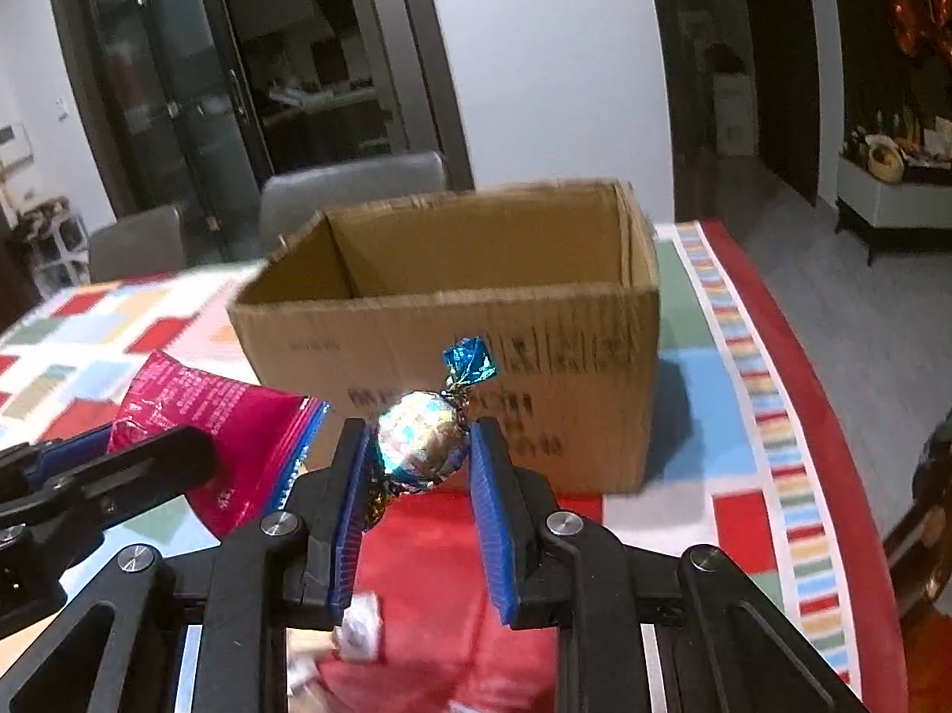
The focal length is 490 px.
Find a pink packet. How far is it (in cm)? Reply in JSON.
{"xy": [261, 431], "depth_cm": 13.9}
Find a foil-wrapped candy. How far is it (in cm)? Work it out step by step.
Position in the image: (422, 431)
Edges: (396, 402), (460, 467)
Span in the image = sqrt((460 - 396)^2 + (467 - 402)^2) = 91 px
Real span ≈ 2.3 cm
Depth = focal length * real span / span in the image = 490 * 2.3 / 91 = 12.4 cm
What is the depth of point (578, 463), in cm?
25.6
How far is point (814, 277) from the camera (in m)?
1.485
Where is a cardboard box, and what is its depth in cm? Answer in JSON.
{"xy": [550, 272], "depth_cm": 35.3}
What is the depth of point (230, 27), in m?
1.406
